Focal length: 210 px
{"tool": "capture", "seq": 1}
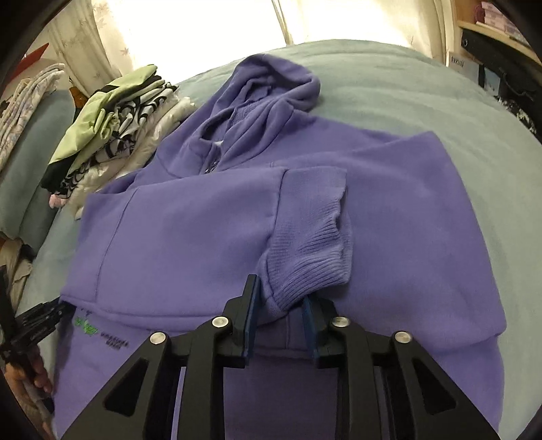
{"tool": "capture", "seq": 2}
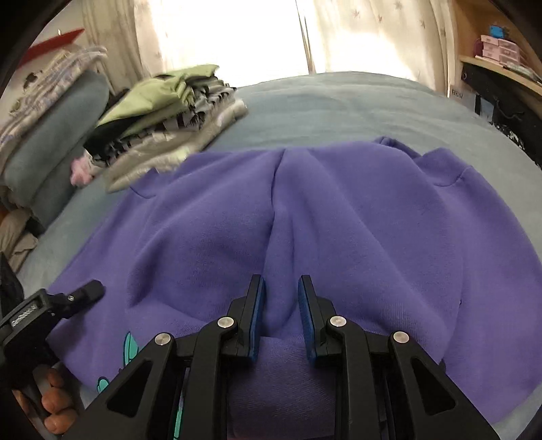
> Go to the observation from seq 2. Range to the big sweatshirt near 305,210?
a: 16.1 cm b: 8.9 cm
a
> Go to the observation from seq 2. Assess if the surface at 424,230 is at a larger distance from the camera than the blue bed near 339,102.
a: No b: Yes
a
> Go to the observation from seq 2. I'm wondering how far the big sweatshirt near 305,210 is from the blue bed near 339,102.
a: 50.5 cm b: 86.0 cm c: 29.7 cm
a
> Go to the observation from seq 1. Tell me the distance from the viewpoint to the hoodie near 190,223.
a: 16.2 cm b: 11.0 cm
a
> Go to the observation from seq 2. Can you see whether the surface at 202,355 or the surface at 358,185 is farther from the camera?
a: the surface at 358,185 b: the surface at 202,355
a
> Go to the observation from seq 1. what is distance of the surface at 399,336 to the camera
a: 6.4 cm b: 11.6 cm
a
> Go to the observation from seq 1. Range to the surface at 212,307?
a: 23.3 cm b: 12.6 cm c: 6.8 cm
b
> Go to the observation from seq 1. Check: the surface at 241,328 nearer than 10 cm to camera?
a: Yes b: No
a
